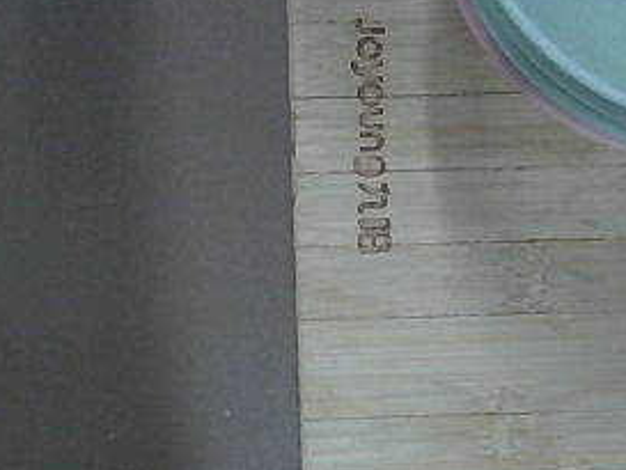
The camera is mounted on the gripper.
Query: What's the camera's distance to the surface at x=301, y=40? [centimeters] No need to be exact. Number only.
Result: 32
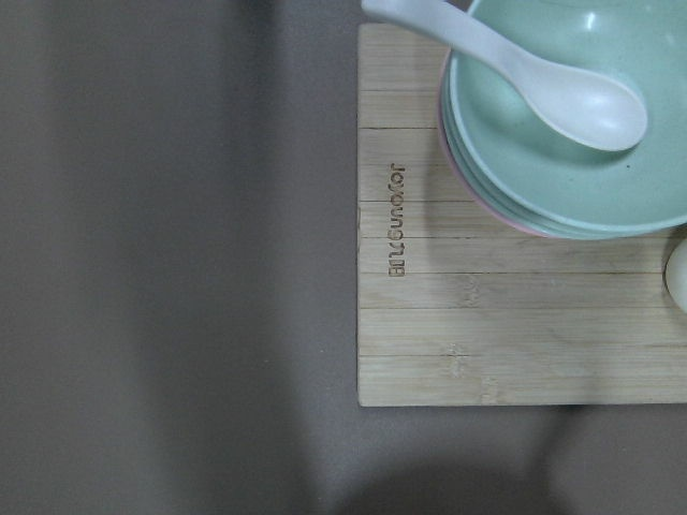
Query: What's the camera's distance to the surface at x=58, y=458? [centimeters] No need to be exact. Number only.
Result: 33
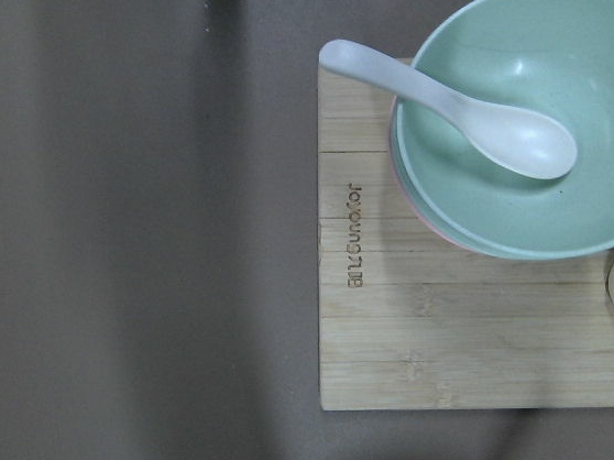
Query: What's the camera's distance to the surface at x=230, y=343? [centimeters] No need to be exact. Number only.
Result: 36
